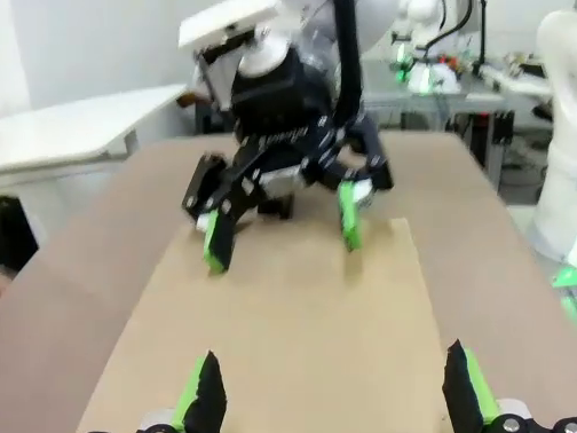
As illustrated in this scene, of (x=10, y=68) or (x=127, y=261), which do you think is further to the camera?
(x=10, y=68)

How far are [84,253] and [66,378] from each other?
0.192m

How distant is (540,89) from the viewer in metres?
1.374

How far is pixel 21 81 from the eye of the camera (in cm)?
150.6

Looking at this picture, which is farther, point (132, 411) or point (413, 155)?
point (413, 155)

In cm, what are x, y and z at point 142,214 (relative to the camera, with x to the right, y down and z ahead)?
(-19.2, -0.3, 52.6)

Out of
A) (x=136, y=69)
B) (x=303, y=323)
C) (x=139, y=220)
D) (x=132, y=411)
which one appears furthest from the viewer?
(x=136, y=69)

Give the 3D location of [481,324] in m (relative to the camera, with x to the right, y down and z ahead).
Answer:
(0.163, 0.091, 0.317)

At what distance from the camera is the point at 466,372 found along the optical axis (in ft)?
0.365

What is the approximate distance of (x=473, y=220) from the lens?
0.457m

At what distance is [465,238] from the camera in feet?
1.400

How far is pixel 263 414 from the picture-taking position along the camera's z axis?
0.577 feet

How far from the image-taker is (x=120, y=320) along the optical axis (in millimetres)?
357

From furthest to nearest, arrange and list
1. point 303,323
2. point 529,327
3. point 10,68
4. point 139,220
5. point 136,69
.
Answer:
point 136,69, point 10,68, point 139,220, point 529,327, point 303,323

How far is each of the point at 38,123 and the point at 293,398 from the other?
1294 mm

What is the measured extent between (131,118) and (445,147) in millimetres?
744

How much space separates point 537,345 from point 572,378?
4.4 cm

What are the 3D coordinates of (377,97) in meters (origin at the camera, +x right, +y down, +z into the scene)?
(0.337, -0.457, 1.529)

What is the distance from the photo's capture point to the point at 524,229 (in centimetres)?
64.1

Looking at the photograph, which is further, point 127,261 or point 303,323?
point 127,261

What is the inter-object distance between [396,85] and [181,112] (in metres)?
1.756

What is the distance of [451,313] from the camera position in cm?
33.3

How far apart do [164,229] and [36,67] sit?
1.627m
